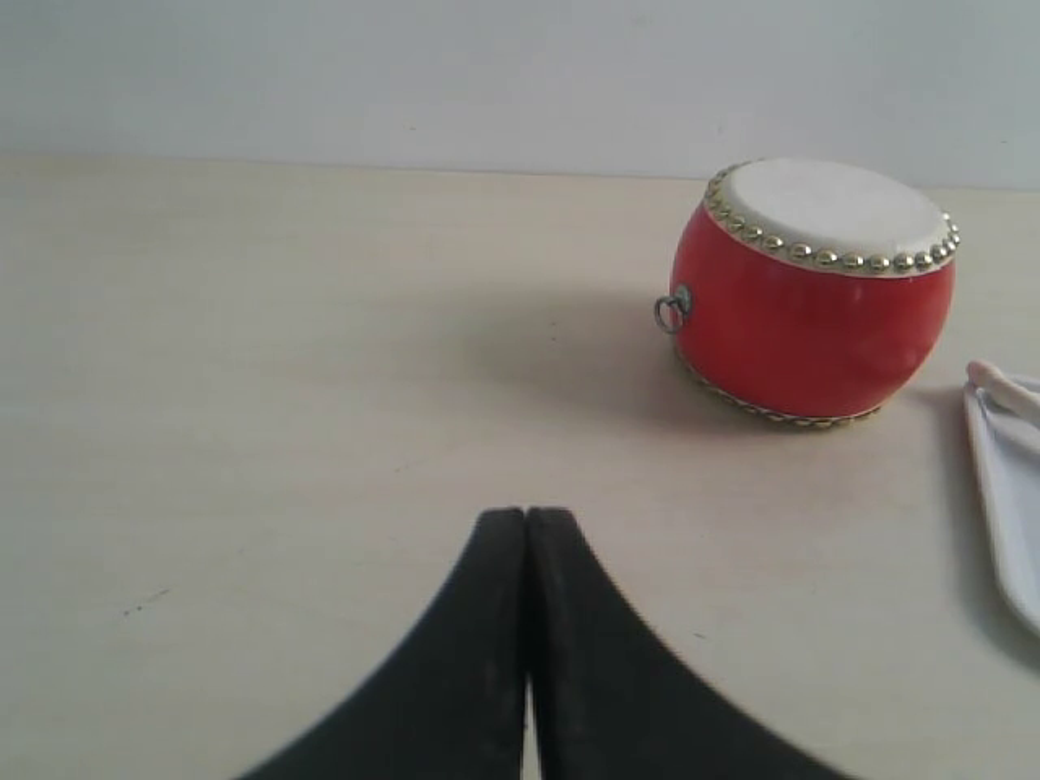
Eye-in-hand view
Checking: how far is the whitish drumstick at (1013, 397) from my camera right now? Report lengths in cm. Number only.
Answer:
42.3
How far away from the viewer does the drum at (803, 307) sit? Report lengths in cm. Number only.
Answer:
37.1
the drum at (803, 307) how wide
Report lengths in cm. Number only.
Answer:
13.3
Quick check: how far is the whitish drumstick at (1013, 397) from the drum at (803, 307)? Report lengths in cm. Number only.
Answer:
14.5
